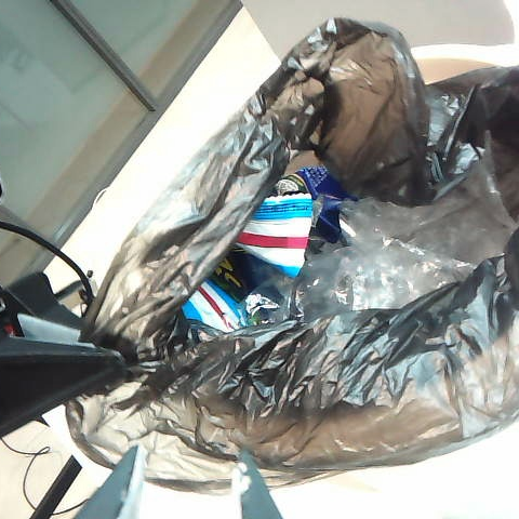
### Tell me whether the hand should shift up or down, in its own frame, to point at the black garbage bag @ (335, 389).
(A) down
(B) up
A

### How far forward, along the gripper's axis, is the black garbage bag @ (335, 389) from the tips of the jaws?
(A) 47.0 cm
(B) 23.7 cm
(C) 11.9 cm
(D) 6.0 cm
D

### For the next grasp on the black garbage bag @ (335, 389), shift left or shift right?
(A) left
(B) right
B

